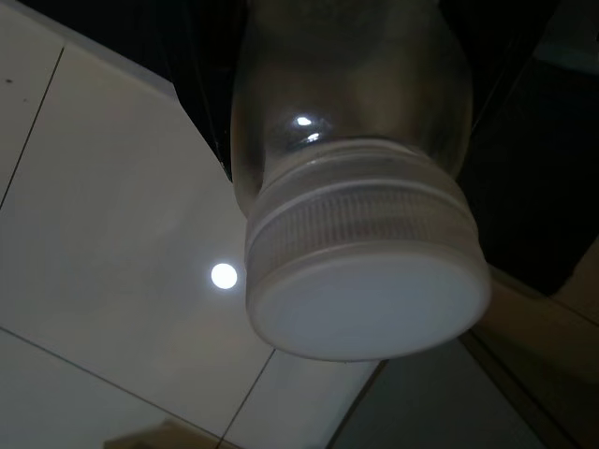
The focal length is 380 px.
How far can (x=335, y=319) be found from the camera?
0.069 m

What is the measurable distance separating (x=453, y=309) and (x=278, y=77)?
0.053 meters

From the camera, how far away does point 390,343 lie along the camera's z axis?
75 mm

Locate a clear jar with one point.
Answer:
(355, 187)

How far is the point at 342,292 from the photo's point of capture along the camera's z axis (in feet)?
0.207

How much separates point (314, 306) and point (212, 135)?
42 mm

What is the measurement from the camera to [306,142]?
0.224 ft

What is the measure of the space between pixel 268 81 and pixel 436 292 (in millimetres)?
49

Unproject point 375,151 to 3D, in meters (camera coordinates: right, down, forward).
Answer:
(0.013, -0.012, 0.064)

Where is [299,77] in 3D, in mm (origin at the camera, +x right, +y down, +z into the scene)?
(0, -26, 68)

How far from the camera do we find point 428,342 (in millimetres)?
76

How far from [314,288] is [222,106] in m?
0.042

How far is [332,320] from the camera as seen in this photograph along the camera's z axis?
0.226 ft

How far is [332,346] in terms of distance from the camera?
0.244 ft

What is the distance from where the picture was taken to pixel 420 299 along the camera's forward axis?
0.066 metres
